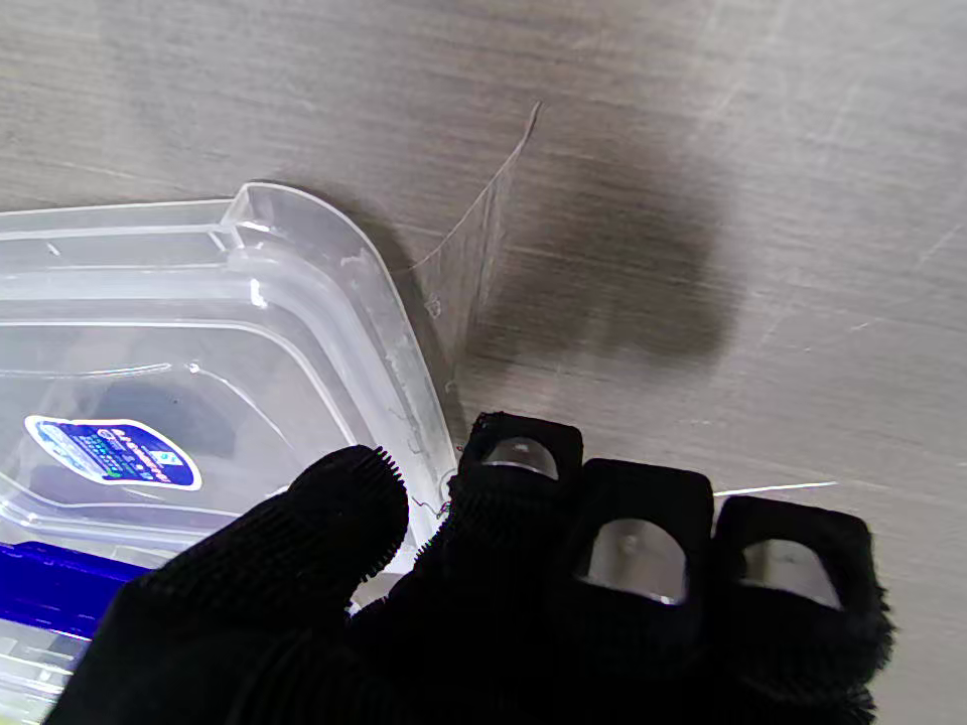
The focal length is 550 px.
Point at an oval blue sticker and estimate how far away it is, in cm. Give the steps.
Location: (114, 451)
Opposite edges: (42, 446), (188, 457)
Size in the image = √((188 - 42)² + (457 - 446)²) = 146 px
True size ≈ 5.8 cm
Distance from the camera = focal length · true size / size in the image = 550 · 5.8 / 146 = 21.8 cm
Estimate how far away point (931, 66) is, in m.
0.08
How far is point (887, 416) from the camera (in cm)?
12.8
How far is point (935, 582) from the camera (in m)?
0.18
